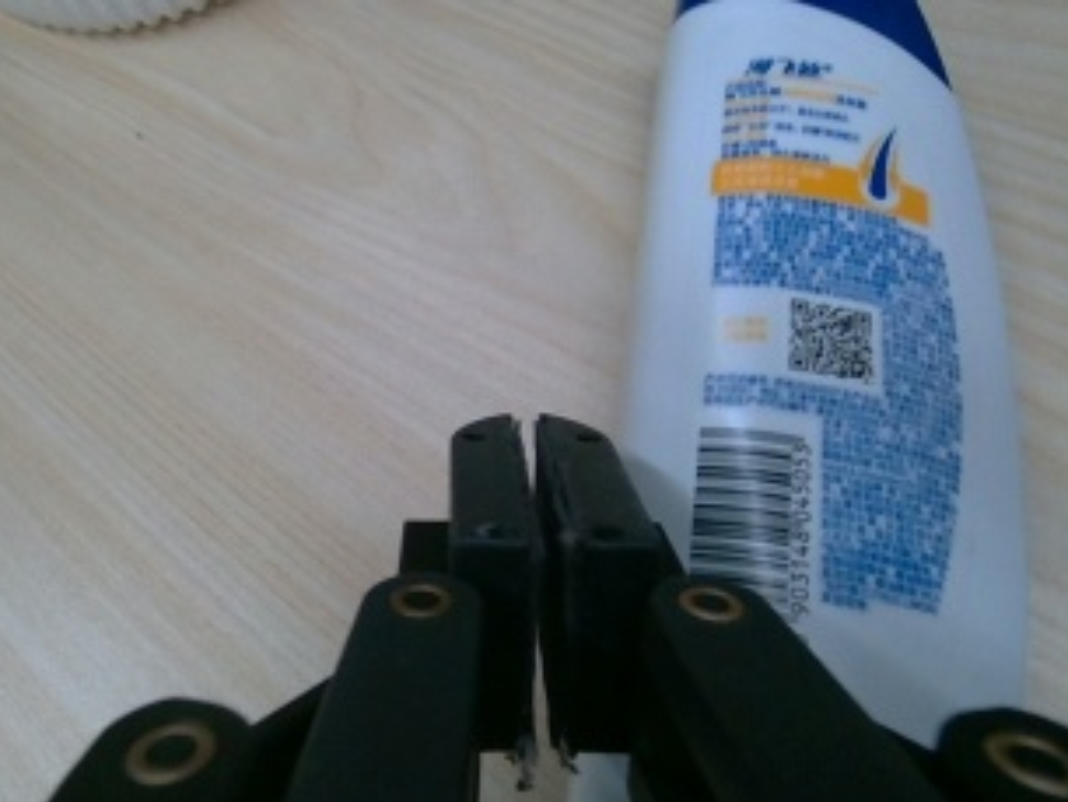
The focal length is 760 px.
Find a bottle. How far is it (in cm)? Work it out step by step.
Position in the image: (828, 299)
Edge pixels: (628, 371), (1010, 371)
Span in the image = 1010 − 628 = 382 px
Physical span ≈ 6.0 cm
Depth = focal length × physical span ÷ span in the image = 760 × 6.0 ÷ 382 = 11.9 cm
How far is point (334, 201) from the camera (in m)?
0.183
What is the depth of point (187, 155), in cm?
19.7
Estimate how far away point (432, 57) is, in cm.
20.0
